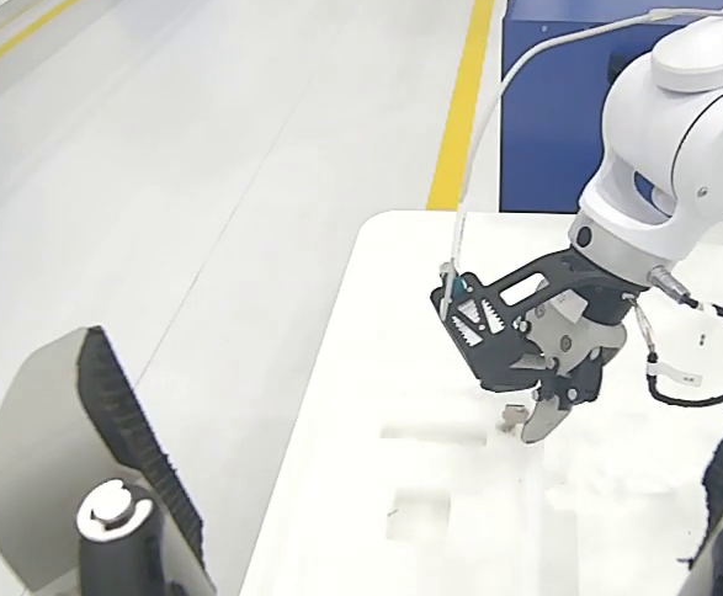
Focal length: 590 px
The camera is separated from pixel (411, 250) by 2.5 feet.
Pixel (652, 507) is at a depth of 1.5 feet.
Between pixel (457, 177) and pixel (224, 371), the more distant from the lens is pixel (457, 177).
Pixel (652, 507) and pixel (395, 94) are 7.0 feet apart.
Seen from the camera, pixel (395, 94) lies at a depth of 7.8 feet.
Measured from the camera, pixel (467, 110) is 7.3 feet away.
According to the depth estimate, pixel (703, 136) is 1.0 feet from the camera.
